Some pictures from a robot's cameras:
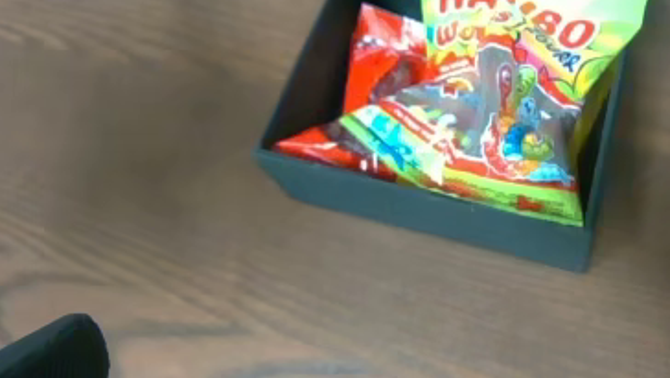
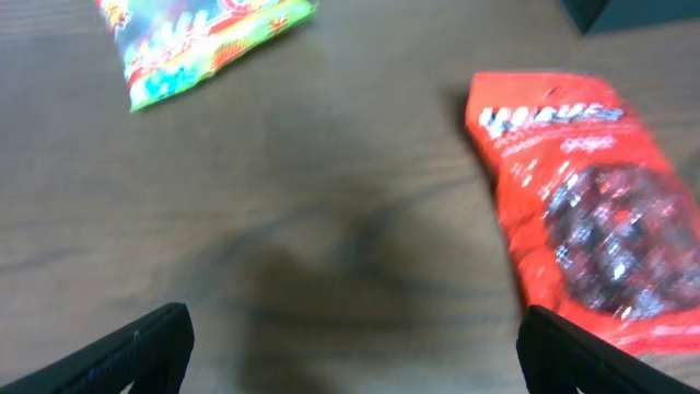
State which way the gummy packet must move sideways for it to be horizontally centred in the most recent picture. Left
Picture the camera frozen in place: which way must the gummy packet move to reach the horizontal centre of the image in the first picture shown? Left
